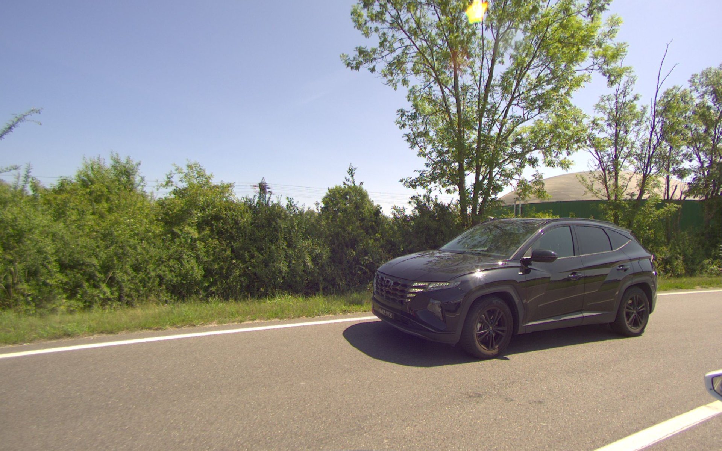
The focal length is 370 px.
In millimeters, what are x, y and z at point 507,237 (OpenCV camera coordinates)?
(2285, 140, 5894)

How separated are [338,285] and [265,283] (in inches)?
63.1

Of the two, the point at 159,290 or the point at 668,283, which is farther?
the point at 668,283

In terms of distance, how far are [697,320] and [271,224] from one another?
8222mm

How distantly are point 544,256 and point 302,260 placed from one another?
521 cm

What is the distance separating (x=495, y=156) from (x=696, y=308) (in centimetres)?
515

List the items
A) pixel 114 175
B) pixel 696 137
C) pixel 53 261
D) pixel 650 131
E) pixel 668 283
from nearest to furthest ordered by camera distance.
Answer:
pixel 53 261 → pixel 668 283 → pixel 114 175 → pixel 650 131 → pixel 696 137

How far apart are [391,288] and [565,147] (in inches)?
352

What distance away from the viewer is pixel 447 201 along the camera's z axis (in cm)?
1054

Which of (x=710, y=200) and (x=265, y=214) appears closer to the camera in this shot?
(x=265, y=214)

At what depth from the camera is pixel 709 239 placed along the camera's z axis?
15.5 meters

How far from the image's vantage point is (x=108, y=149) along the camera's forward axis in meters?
12.1

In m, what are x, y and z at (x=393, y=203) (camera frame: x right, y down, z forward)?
(0.88, -0.70, 10.92)

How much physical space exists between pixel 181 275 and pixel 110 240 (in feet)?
4.53

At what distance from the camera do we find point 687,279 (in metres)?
10.9

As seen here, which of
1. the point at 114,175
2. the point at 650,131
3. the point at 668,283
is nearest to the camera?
the point at 668,283

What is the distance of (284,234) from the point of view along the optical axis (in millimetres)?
8499

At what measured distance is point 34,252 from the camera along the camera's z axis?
6.25m

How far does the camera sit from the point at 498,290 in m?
4.30

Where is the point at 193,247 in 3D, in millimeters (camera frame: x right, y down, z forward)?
(-3673, 399, 7995)

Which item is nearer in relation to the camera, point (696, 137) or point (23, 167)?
point (23, 167)

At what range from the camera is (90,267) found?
649 centimetres

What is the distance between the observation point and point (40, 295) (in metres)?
6.09
